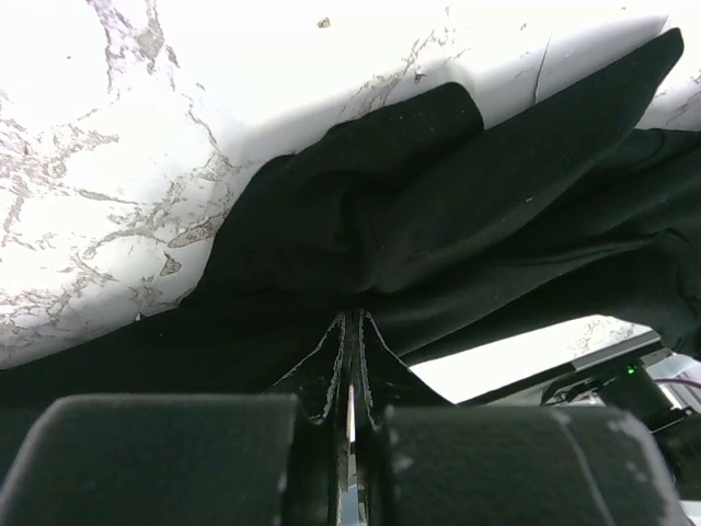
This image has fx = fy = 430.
Prompt: I need the actual distance from the point at 16,52 to the point at 127,344, not the on-screen one. (Unit: m)
Response: They're about 0.093 m apart.

Prompt: Tell me the distance between the camera and the point at 9,83. (Unit: m)
Response: Depth: 0.090 m.

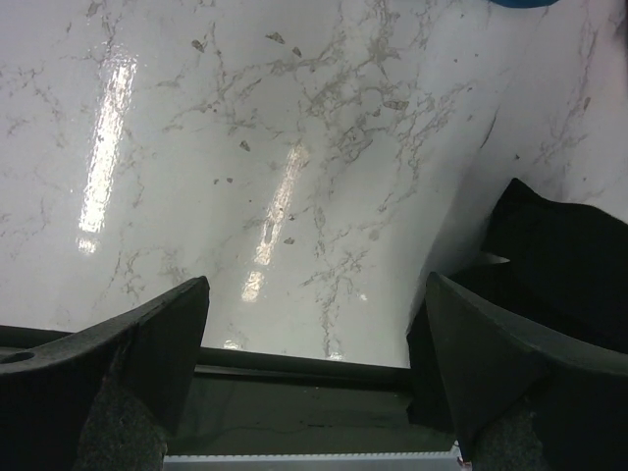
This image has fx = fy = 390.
Prompt: I need the actual distance from the point at 56,164 to the point at 343,100, not the on-screen one. (Unit: m)
Response: They're about 0.245 m apart.

Prompt: Tell me the distance between the camera and the point at 336,192. (Unit: m)
Response: Depth: 0.383 m.

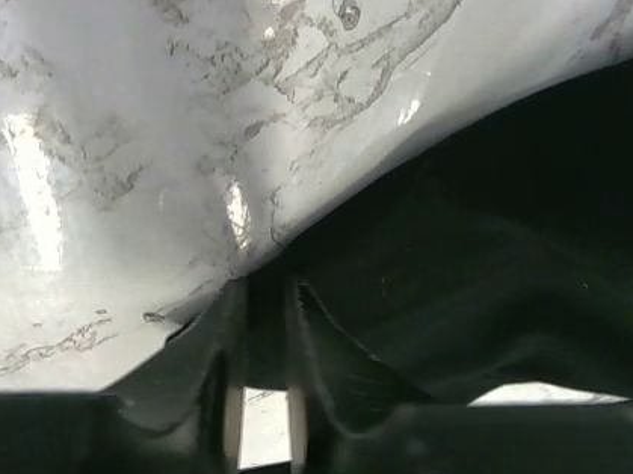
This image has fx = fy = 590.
Prompt: I need the actual distance from the point at 528,429 to the point at 497,190, not the on-screen one. (Unit: m)
Response: They're about 0.104 m apart.

Prompt: Tell me the distance between the camera and the point at 292,209. (Unit: m)
Response: Depth: 0.134 m.

